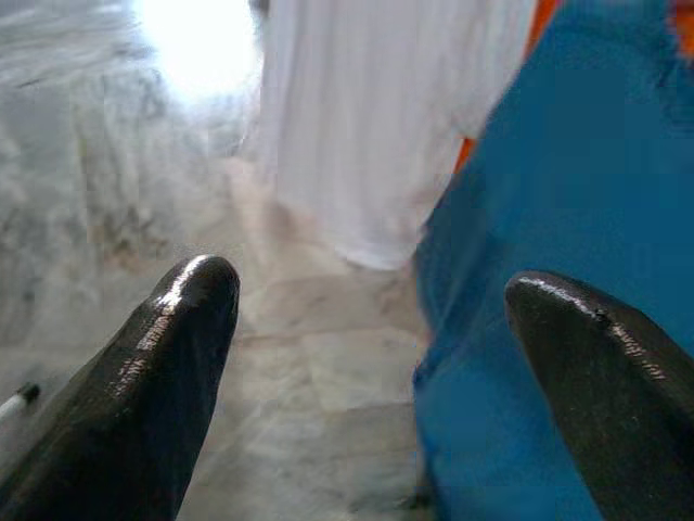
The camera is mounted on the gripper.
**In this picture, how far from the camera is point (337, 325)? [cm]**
About 86.2 centimetres.

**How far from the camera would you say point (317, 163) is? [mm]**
About 872 millimetres.

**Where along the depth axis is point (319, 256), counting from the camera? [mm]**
About 946 millimetres.

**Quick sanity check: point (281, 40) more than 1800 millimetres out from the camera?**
No.

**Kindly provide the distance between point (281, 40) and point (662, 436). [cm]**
About 81.0 centimetres.

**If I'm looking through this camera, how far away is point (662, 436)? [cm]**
About 6.0 centimetres.

